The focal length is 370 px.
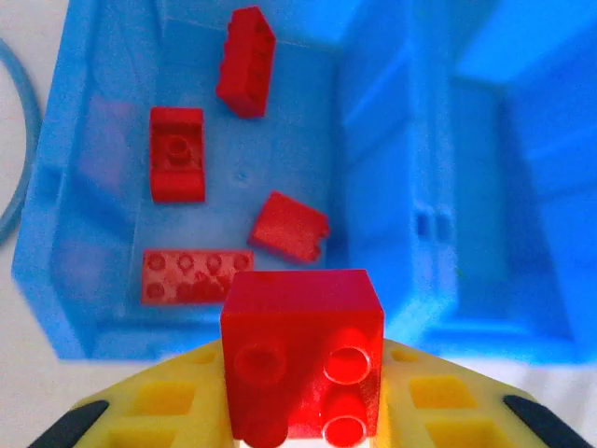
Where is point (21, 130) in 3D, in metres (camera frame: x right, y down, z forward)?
(-0.171, -0.058, 0.224)

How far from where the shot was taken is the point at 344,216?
0.743 feet

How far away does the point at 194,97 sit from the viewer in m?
0.251

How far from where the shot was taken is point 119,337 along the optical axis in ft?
0.549

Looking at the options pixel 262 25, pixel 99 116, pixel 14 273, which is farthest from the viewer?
pixel 262 25

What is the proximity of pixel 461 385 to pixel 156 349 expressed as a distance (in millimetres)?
144

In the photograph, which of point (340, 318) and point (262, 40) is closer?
point (340, 318)

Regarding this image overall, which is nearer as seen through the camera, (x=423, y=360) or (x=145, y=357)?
(x=423, y=360)

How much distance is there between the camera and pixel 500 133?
0.312 metres

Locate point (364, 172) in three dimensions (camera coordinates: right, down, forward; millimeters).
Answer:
(37, -29, 206)

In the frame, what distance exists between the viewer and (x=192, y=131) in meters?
0.227

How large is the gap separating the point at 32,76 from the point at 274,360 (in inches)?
10.26

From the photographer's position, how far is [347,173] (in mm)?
233

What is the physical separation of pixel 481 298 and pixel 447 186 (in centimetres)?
15.8

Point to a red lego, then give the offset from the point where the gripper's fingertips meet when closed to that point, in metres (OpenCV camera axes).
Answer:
(304, 356), offset (-0.001, -0.010, -0.024)

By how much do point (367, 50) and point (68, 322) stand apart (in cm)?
21.0

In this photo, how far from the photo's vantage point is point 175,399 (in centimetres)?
7.1

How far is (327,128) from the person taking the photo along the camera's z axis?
27.1cm
